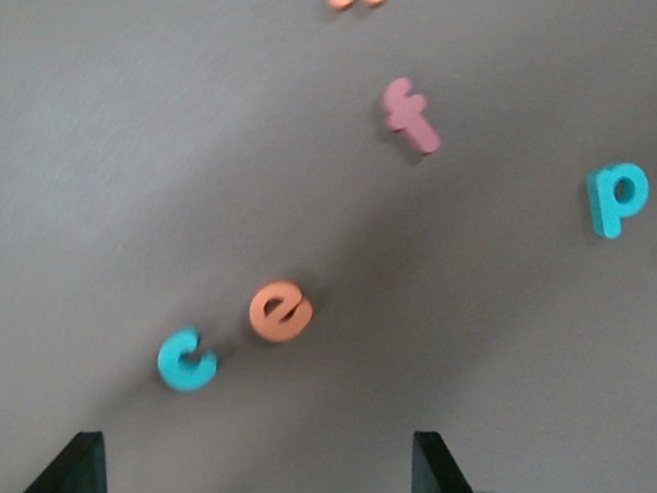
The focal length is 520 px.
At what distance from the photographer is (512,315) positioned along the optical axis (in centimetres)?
24.8

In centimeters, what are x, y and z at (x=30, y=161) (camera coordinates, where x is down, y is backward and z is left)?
(-3.4, -19.9, 11.9)

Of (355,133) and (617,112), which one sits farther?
(617,112)

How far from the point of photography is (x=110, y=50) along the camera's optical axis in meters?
0.20

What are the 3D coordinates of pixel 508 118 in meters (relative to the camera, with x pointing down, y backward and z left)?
(-0.056, -0.233, -0.078)

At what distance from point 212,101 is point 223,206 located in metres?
0.04

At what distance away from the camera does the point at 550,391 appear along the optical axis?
257 mm

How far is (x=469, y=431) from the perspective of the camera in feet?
0.83

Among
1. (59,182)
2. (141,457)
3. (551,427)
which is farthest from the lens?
(551,427)

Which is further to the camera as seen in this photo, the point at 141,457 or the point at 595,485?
the point at 595,485

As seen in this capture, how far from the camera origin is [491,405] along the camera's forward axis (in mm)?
253

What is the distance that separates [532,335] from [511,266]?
0.04 meters

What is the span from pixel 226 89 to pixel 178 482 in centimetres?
17.5

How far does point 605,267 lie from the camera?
9.93 inches

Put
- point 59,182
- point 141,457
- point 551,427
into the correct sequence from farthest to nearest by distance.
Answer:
point 551,427, point 141,457, point 59,182

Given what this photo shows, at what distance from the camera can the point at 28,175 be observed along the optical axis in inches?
7.88

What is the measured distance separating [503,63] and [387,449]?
0.595 feet

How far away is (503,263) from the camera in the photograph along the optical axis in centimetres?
24.3

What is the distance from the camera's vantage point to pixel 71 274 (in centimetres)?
20.9

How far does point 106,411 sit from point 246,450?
6.4cm

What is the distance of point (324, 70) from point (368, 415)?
155 mm

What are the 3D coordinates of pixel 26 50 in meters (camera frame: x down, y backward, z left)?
(-0.076, -0.193, 0.118)

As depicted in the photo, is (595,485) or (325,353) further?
(595,485)
